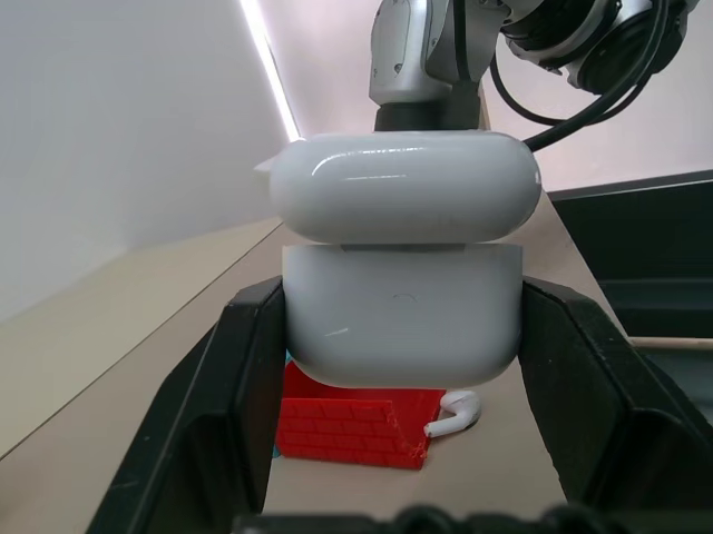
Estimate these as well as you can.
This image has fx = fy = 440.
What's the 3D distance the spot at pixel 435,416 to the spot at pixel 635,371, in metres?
0.146 metres.
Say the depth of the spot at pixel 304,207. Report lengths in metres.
0.078 metres.
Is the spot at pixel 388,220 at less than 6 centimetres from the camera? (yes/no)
No.
